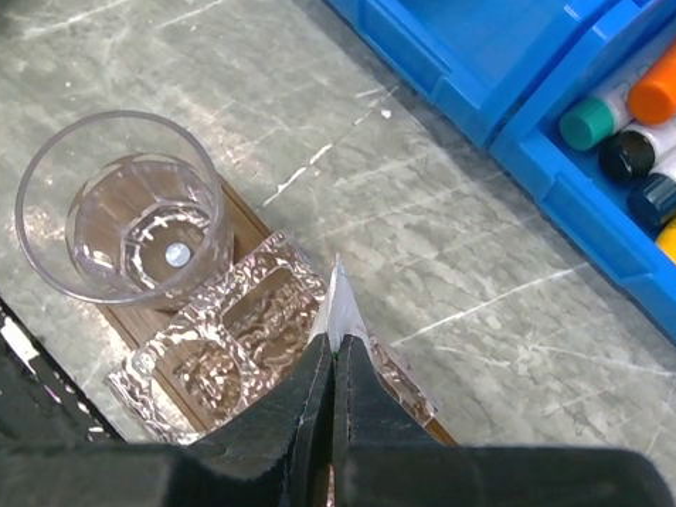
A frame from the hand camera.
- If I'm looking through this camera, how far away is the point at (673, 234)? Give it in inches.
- 12.8 inches
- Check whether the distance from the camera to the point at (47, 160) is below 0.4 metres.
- yep
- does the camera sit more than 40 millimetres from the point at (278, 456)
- yep
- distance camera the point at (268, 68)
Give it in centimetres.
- 37.7 centimetres
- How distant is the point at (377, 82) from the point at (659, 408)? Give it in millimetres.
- 272 millimetres
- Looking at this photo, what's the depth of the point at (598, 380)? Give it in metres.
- 0.329 metres
